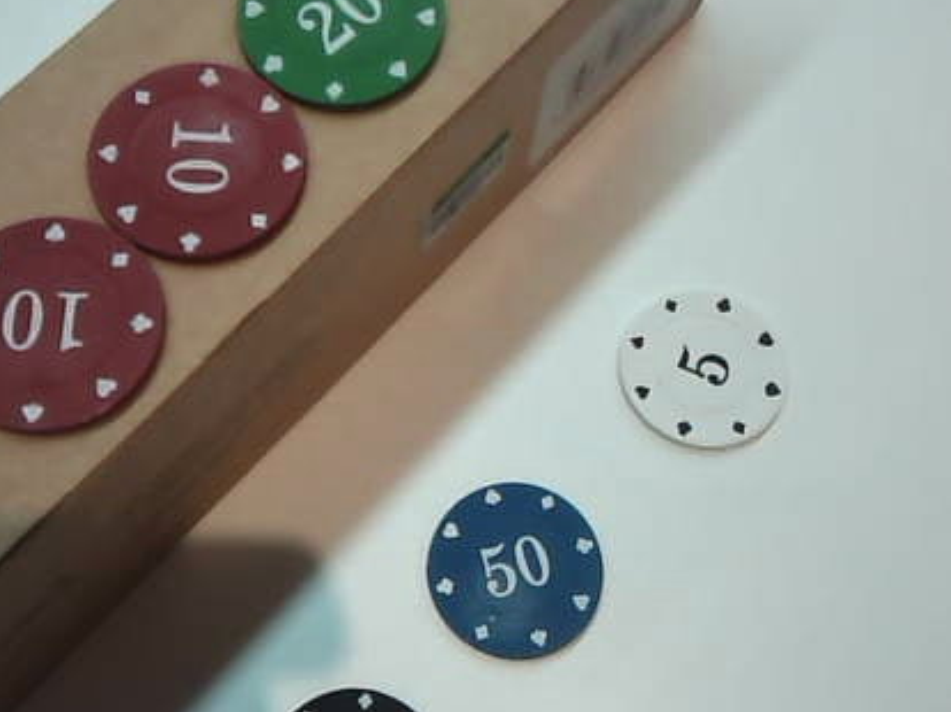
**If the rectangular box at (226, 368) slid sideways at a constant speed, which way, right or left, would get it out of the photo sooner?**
left

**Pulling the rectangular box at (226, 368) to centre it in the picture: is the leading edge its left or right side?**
right

